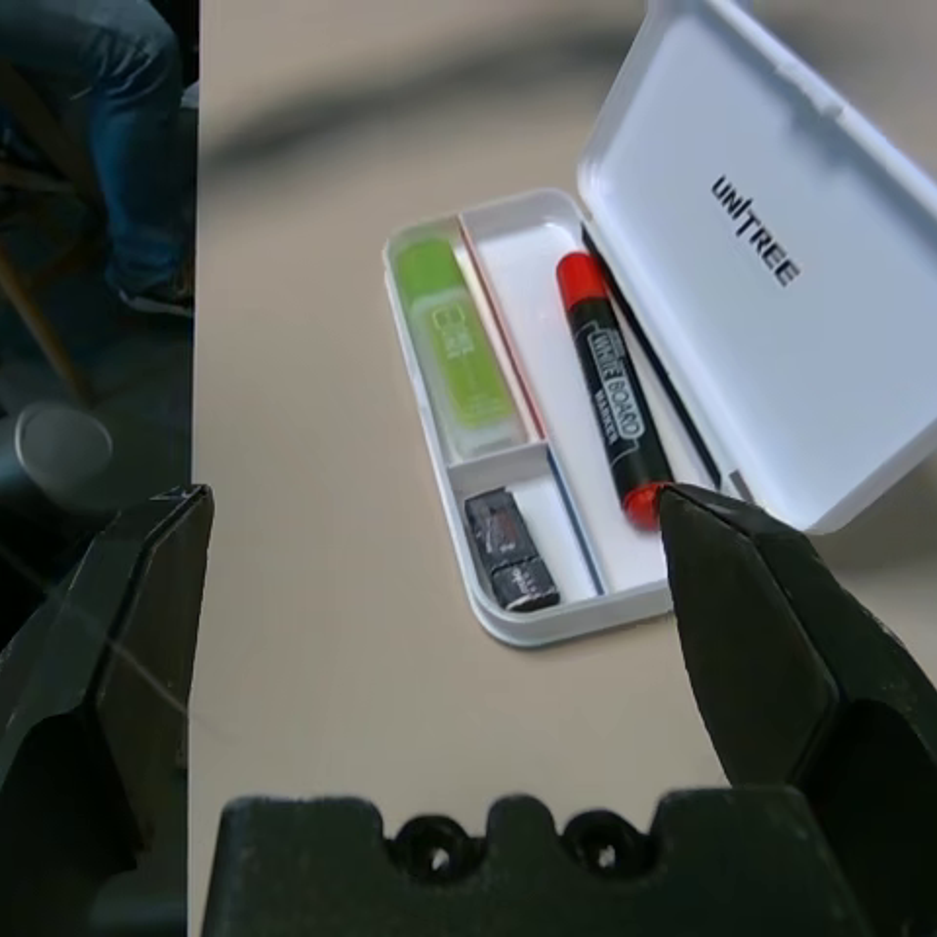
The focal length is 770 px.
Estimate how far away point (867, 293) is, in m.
0.201
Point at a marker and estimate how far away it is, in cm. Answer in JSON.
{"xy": [631, 440], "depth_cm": 24.7}
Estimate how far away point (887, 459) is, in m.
0.185
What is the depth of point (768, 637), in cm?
8.9
